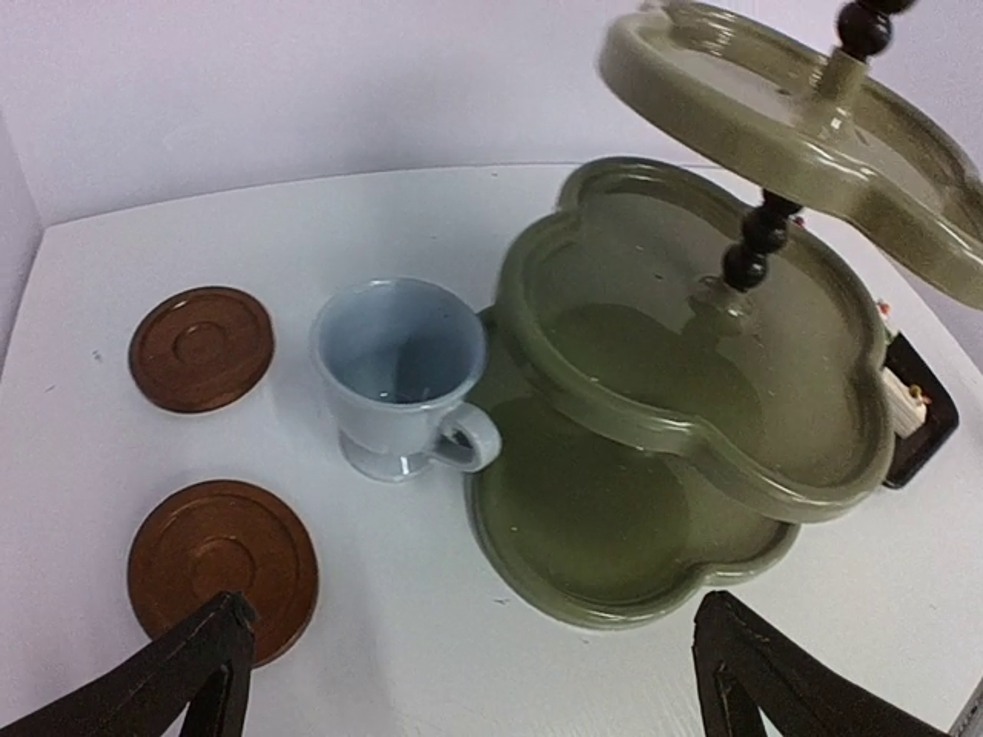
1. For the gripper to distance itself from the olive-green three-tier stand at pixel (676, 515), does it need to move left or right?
Left.
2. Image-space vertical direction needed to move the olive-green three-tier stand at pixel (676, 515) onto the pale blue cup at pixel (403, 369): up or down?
Up.
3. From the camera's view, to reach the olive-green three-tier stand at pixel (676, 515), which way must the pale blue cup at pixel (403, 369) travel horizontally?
Right.
